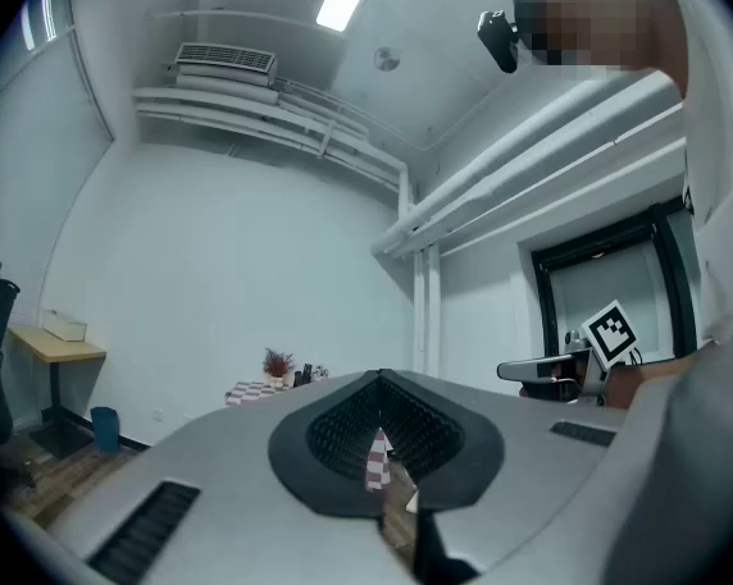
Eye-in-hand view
Give me the depth of the surface at column 296, row 343. (in m) Answer in JSON.
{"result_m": 1.42}

What's the camera depth reading for the surface at column 235, row 126 in m? Answer in JSON.
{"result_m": 1.14}

What is the distance between the surface at column 209, row 362 and the surface at column 535, row 314, measured point to point in m? Answer in JSON.
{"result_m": 2.21}

Compute the depth of the surface at column 331, row 321 in camera coordinates. (in m) Answer in JSON.
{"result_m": 1.57}

Is the gap between the camera and the surface at column 446, row 225 smaller than 2m? Answer in JSON.
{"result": true}

